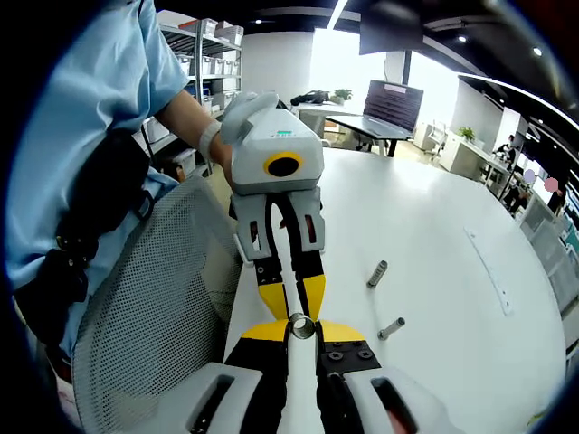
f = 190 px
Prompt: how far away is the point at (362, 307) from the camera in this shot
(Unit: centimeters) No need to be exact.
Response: Looks like 26 cm.

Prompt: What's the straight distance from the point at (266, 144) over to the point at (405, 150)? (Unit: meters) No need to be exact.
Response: approx 4.12 m

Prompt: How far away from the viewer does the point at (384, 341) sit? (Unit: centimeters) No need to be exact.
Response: The camera is 22 cm from the point at (384, 341).

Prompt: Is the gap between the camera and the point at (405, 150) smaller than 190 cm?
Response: no

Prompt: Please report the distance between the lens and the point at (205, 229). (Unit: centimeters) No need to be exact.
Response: It's about 29 cm away.

